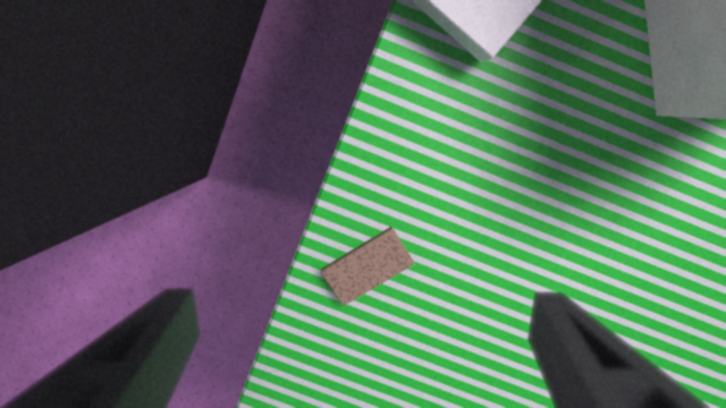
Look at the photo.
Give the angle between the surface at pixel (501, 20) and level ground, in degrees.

0

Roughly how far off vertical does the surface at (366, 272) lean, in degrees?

90

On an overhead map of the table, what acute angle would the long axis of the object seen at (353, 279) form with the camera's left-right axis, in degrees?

32

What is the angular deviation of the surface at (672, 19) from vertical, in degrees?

0

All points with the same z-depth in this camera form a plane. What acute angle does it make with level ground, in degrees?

11

